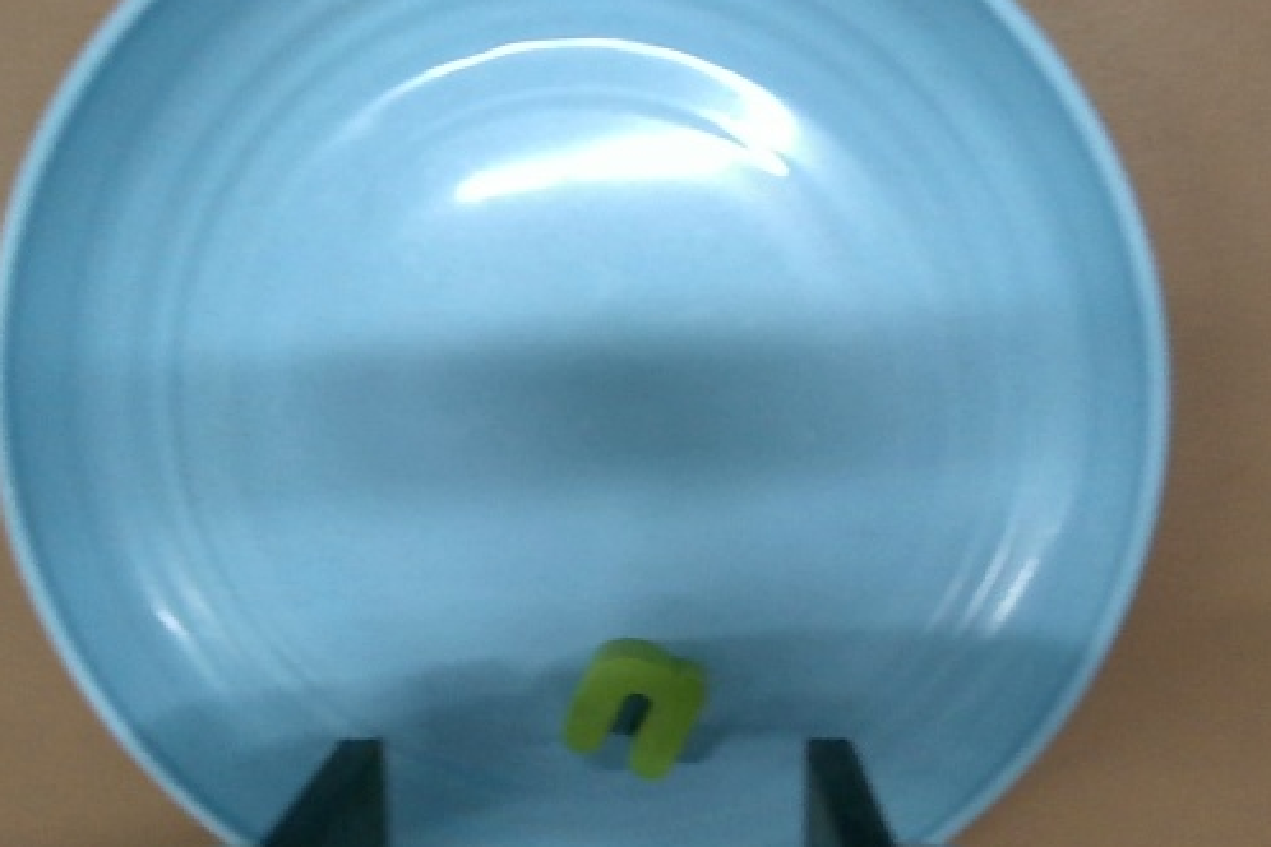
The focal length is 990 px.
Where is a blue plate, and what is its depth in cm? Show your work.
Pixel: (565, 235)
Endpoints: (69, 665), (1078, 91)
Apparent size = sqrt((1078 - 69)^2 + (665 - 91)^2) = 1161 px
Real size: about 19.4 cm
Distance = focal length * real size / apparent size = 990 * 19.4 / 1161 = 16.5 cm
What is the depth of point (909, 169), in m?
0.174
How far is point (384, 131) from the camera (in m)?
0.175
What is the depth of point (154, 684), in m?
0.179
